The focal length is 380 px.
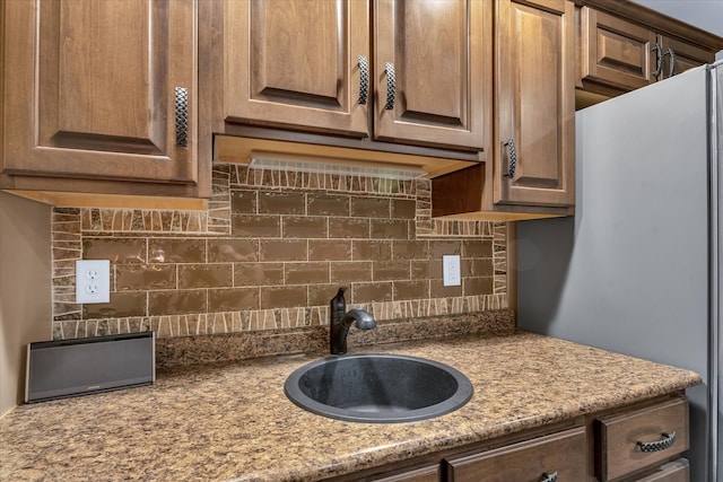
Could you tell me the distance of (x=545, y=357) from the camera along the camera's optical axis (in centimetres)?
125

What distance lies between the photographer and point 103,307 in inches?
43.6

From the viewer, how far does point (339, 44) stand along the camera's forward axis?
102 cm

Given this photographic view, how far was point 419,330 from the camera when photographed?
4.89 ft

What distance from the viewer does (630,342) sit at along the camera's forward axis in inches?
49.9

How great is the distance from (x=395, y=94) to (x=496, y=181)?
438 mm

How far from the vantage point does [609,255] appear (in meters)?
1.32

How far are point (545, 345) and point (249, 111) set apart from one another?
4.14 ft

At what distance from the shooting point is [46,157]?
30.5 inches

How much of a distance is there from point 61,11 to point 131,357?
2.69 ft

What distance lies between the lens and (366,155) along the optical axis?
1.16 metres

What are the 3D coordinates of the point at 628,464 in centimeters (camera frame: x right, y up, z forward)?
(69, -58, 99)

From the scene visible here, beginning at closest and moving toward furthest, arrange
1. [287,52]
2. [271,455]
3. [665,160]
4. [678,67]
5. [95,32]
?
[271,455] → [95,32] → [287,52] → [665,160] → [678,67]

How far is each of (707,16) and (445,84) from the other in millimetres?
1906

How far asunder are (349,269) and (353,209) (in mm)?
223

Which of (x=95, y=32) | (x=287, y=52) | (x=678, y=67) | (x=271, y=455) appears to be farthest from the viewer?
(x=678, y=67)

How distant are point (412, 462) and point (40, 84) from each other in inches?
42.0

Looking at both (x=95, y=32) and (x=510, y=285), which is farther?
(x=510, y=285)

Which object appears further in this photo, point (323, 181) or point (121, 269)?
point (323, 181)

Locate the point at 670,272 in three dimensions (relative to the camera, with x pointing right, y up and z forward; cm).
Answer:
(94, -10, 116)

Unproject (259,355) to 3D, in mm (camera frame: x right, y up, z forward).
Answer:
(-336, -375, 1255)

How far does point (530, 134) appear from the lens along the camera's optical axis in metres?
1.29

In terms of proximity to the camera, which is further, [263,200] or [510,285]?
[510,285]
